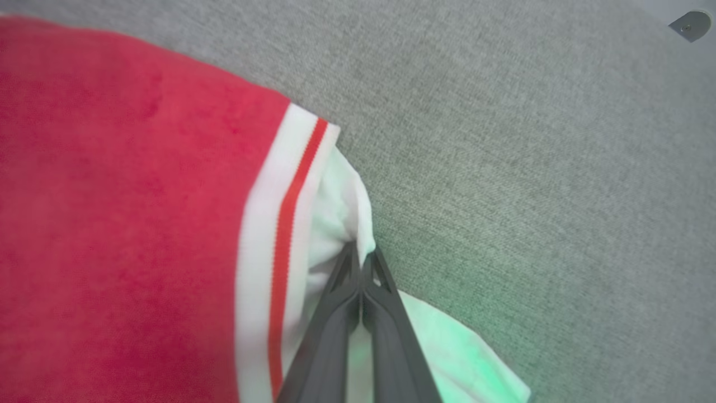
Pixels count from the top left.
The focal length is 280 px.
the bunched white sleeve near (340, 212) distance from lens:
0.09 metres
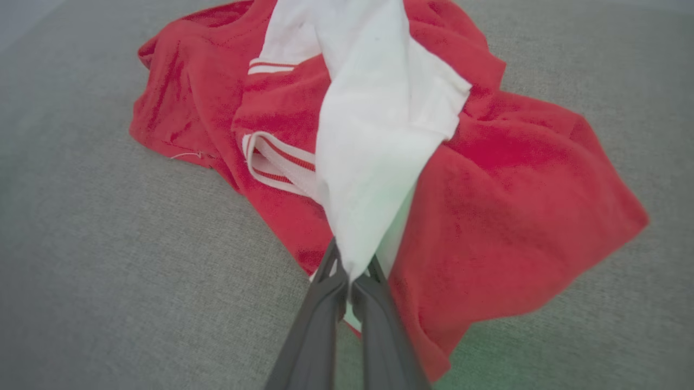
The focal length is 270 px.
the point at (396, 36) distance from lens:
0.10 metres
